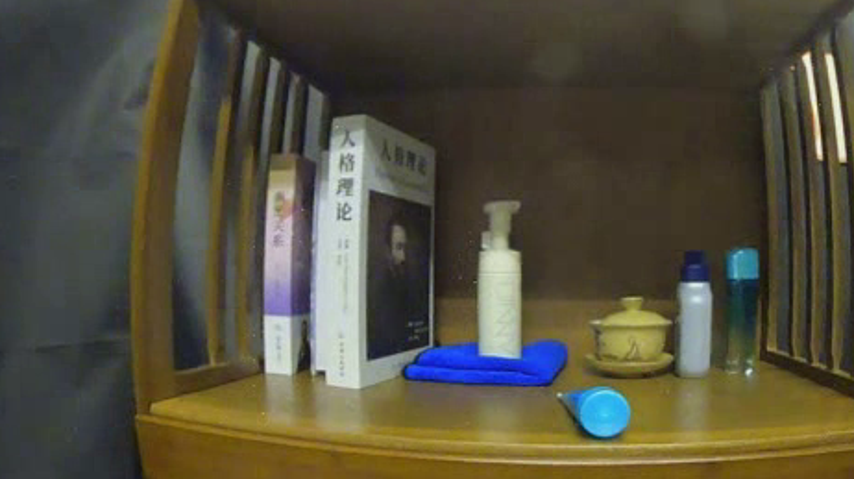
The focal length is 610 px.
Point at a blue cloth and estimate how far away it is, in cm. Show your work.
Location: (448, 361)
Edges: (413, 363), (566, 363)
Size in pixels = 566 - 413 = 153 px
Physical size: about 14.4 cm
Depth = focal length * physical size / size in pixels = 610 * 14.4 / 153 = 57.4 cm
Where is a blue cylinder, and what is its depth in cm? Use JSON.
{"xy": [596, 407], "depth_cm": 35.6}
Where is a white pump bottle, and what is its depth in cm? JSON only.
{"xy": [498, 259], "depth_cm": 60.4}
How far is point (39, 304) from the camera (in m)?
0.758
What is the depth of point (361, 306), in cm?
51.0
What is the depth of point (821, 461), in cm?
31.7
